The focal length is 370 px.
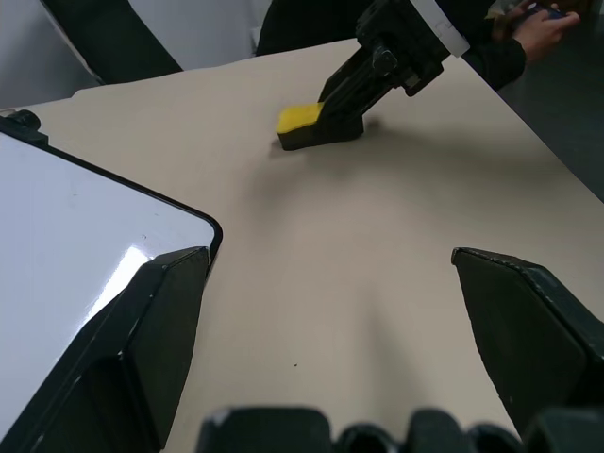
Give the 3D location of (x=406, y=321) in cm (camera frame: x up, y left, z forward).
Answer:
(-4.3, -4.8, 17.2)

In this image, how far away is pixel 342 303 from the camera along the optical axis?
0.184 m

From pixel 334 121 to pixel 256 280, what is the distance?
5.69 inches

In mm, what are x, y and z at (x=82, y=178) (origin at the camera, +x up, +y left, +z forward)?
(23, 101, 170)

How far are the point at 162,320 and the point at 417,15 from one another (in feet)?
0.741

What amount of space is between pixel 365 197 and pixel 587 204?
12.7cm

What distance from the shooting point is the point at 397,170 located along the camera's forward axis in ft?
0.857

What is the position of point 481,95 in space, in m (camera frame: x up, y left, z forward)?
(0.116, -0.157, 0.322)

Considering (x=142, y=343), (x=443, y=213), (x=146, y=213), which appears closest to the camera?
(x=142, y=343)

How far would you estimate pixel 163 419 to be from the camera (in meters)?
0.068

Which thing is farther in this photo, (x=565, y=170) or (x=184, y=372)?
(x=565, y=170)

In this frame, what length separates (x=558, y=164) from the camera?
0.785ft

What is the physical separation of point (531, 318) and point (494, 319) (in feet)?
0.044

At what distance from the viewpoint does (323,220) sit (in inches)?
9.21

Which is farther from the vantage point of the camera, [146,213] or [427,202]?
[427,202]

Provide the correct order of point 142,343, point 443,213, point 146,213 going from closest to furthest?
1. point 142,343
2. point 146,213
3. point 443,213

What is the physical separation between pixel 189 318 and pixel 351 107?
0.223 metres

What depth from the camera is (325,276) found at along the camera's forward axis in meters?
0.201

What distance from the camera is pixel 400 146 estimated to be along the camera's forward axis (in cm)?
28.3

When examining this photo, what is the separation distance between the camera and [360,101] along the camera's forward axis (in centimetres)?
26.5

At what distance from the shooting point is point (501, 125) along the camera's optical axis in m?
0.281

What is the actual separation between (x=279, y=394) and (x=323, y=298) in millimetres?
51

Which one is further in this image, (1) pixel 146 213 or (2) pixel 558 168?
(2) pixel 558 168
